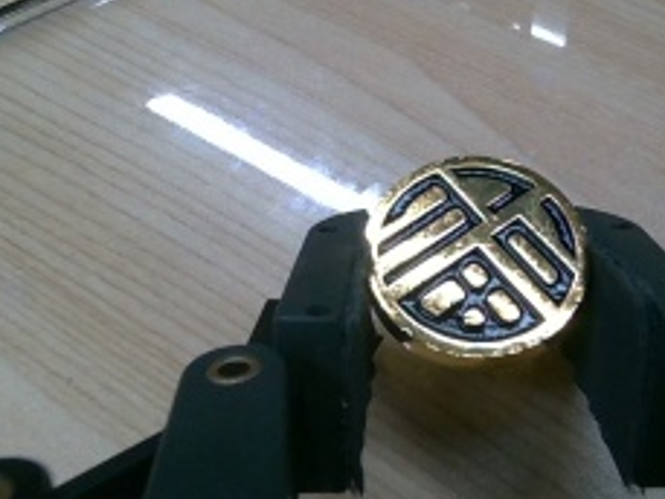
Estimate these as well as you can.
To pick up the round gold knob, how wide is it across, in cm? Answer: 2.9 cm.
